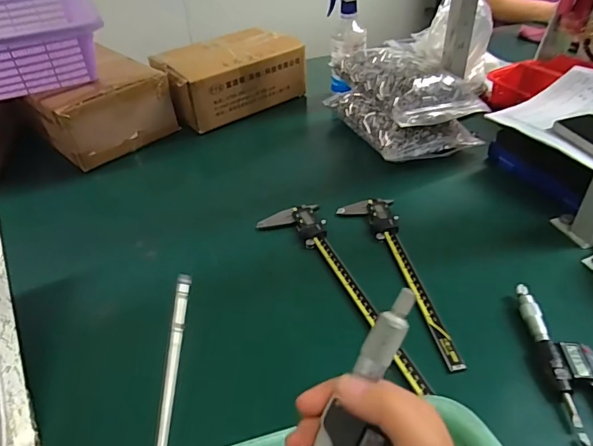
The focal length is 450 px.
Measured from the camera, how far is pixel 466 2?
0.681 metres

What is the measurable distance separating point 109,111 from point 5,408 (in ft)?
1.632

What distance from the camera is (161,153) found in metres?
0.849

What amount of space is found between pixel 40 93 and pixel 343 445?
0.772 metres

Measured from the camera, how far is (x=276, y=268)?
564 mm

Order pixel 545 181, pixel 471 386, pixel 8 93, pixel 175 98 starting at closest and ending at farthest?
pixel 471 386
pixel 545 181
pixel 8 93
pixel 175 98

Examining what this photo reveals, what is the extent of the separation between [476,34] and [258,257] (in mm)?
576

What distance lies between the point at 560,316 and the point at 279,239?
0.347m

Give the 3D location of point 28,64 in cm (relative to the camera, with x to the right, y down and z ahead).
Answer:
(-42.0, -24.8, 69.9)

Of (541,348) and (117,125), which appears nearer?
(541,348)

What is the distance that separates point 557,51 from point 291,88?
53.3 cm

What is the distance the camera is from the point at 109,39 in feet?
7.053

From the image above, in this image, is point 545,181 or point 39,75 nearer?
point 545,181

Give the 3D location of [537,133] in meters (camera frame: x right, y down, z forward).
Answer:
(0.341, -0.126, 0.629)

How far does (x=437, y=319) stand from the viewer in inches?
18.81

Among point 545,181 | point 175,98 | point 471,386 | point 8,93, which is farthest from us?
point 175,98

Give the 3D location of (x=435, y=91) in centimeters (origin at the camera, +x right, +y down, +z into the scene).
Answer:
(21.4, -20.1, 68.3)

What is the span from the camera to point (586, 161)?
0.565m

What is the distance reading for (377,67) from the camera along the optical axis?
72.5 cm

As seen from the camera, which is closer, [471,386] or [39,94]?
[471,386]

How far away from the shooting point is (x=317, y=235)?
1.953 feet

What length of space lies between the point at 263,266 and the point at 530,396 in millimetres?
319

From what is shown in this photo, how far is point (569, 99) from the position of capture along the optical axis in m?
0.699
